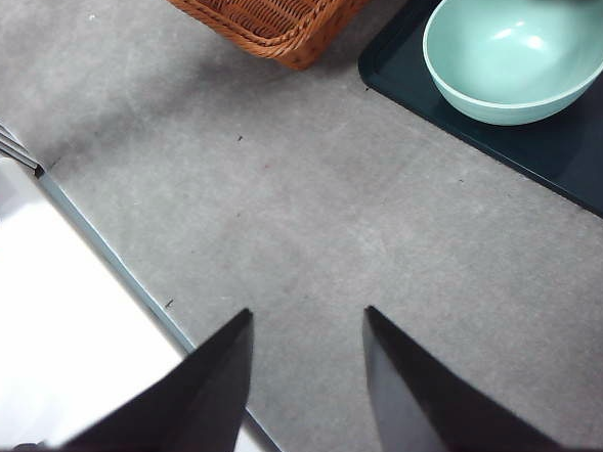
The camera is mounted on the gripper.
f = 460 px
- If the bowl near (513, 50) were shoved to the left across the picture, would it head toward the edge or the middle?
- The middle
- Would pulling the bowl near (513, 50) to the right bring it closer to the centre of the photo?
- No
